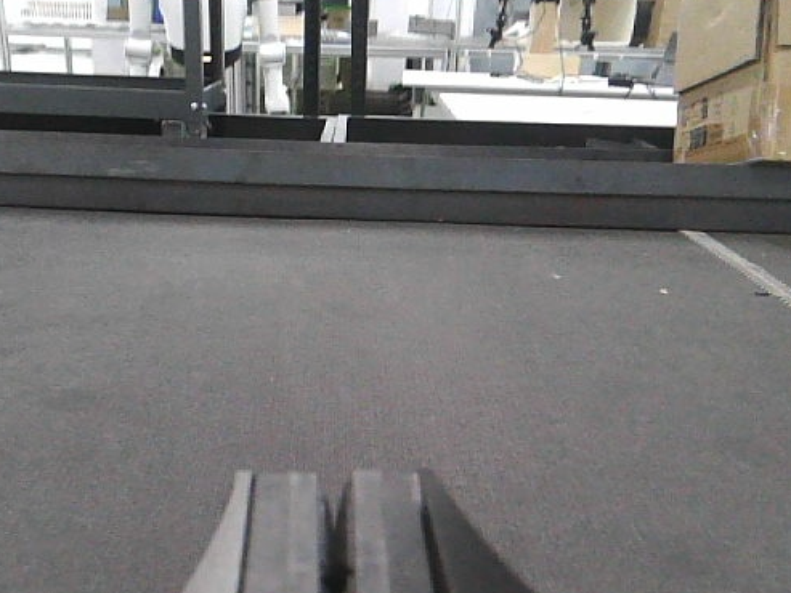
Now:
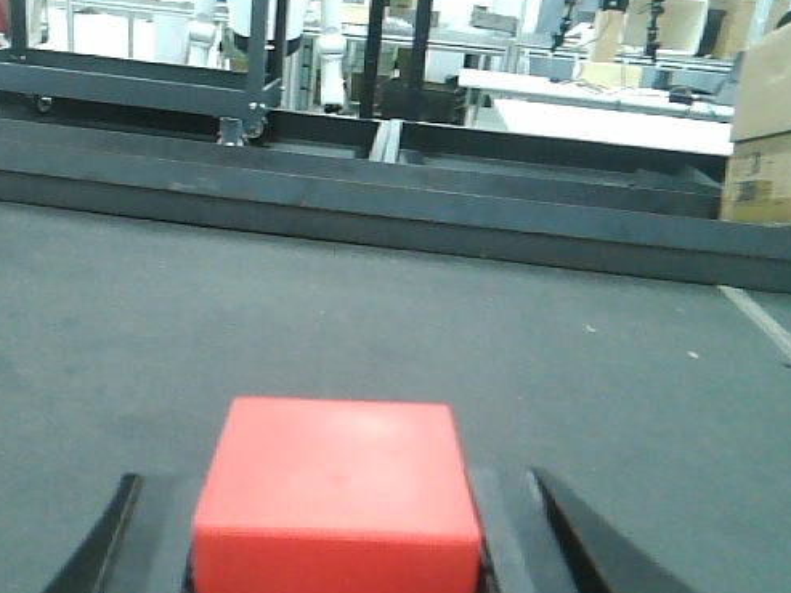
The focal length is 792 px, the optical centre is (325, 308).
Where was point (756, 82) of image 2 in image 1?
[695, 30]
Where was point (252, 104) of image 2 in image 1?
[193, 105]
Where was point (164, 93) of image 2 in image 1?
[101, 100]
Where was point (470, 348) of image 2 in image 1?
[435, 302]
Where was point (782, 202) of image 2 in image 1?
[734, 141]
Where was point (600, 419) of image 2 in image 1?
[577, 356]
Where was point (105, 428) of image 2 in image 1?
[44, 403]
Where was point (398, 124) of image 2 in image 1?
[344, 119]
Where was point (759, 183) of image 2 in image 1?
[710, 127]
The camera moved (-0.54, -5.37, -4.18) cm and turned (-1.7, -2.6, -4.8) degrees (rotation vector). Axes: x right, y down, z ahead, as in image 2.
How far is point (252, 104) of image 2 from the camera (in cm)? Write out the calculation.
Same point in image 1: (193, 105)
Lens distortion: small
Corrected for the turn = (193, 105) rotated by (1.7, 2.6, 4.8) degrees = (247, 72)
Parallax in y = 72 - 104 = -32 px
Pixels from centre = 72 - 308 = -236 px
Depth = (focal length * move down - pixels from centre * move ahead) / parallax = (792 * (-5.37) - (-236) * (-4.18)) / (-32) = (-4253.04 - 986.48) / (-32) = -5239.52 / (-32) = 163.7 cm
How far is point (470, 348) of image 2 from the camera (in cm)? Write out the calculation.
Same point in image 1: (435, 302)
Lens distortion: small
Corrected for the turn = (435, 302) rotated by (1.7, 2.6, 4.8) degrees = (473, 289)
Parallax in y = 289 - 348 = -59 px
Pixels from centre = 289 - 308 = -19 px
Depth = (focal length * move down - pixels from centre * move ahead) / parallax = (792 * (-5.37) - (-19) * (-4.18)) / (-59) = (-4253.04 - 79.42) / (-59) = -4332.46 / (-59) = 73.4 cm
